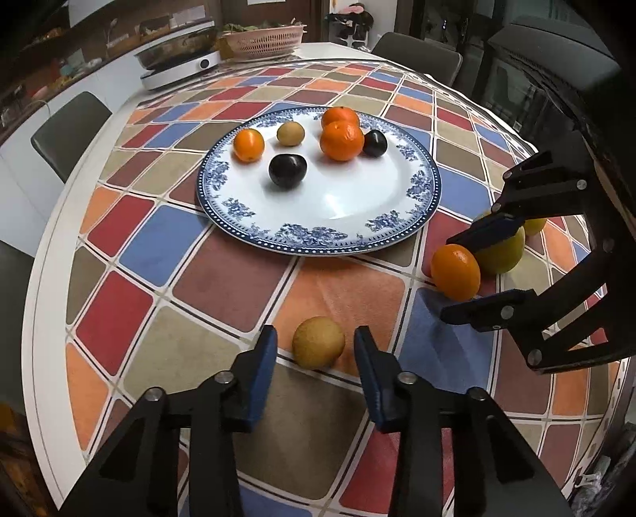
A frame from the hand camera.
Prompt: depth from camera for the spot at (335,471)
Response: ~9.6 centimetres.

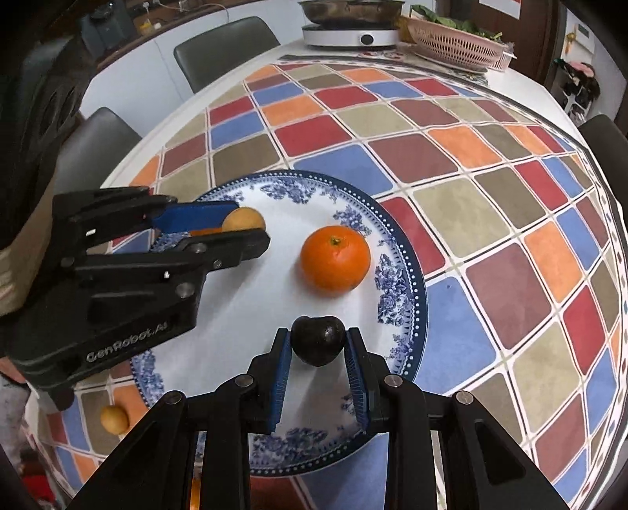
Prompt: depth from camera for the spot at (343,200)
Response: ~16.8 centimetres.

